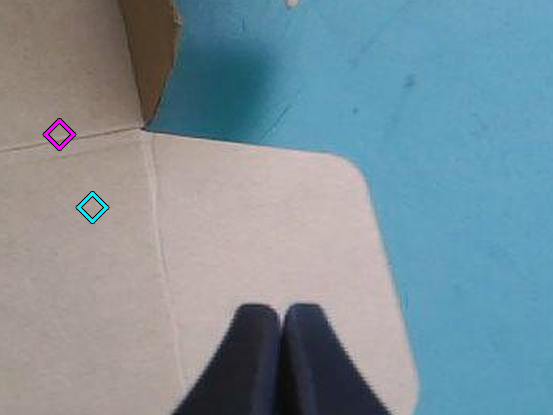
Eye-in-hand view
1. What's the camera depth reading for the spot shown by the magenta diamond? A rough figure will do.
~37 cm
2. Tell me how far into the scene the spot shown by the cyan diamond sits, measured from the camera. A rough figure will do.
~36 cm
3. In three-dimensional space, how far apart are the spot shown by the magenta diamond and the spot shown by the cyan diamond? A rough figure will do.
~4 cm
